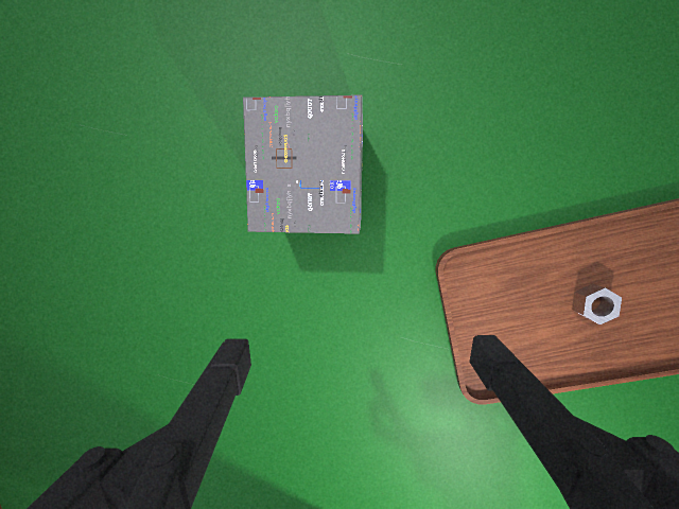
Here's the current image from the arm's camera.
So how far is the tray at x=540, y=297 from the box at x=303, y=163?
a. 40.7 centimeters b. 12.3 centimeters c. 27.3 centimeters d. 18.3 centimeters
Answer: c
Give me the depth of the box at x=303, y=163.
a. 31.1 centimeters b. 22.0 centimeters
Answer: b
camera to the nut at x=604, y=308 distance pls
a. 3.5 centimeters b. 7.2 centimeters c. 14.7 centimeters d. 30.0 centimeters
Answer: d
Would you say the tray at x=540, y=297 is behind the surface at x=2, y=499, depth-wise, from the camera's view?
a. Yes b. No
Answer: b
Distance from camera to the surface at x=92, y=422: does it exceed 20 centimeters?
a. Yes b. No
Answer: a
